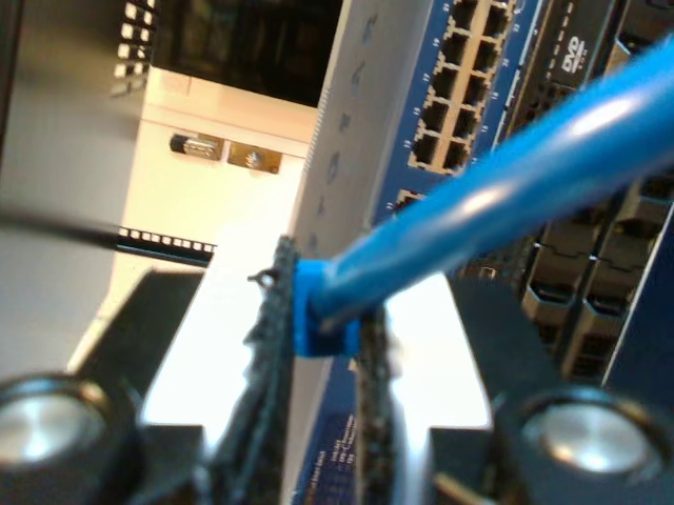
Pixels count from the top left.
Looking from the camera, how much further away is the network switch at (463, 85) than the spot at (451, 336)? Roughly is fine.
Roughly 198 millimetres.
Looking from the camera, how much further away is the spot at (212, 76) than the spot at (560, 277)? Roughly is fine.
Roughly 2256 millimetres.
Looking from the camera, how much further away is the spot at (258, 89) than the spot at (636, 208)? Roughly is fine.
Roughly 2312 millimetres.
Looking from the camera, how much further away is the spot at (220, 25) than the spot at (462, 28)? Roughly is fine.
Roughly 2200 millimetres.
how far away is the spot at (462, 28) from the network switch at (463, 85)
Roughly is fine.
Roughly 23 millimetres.
